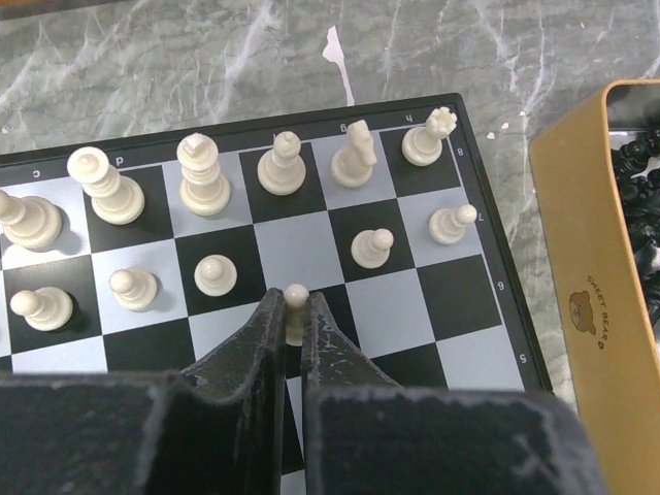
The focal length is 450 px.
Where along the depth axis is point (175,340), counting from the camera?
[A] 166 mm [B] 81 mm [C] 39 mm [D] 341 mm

[A] 166 mm

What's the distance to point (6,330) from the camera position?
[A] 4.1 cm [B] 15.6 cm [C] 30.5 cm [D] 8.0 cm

[B] 15.6 cm

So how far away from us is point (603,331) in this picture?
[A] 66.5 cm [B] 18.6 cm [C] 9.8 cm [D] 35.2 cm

[B] 18.6 cm

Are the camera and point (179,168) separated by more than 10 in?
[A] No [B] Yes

[A] No

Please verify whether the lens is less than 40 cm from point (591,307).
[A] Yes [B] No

[A] Yes

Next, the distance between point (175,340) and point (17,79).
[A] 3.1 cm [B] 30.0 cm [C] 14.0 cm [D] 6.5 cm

[C] 14.0 cm

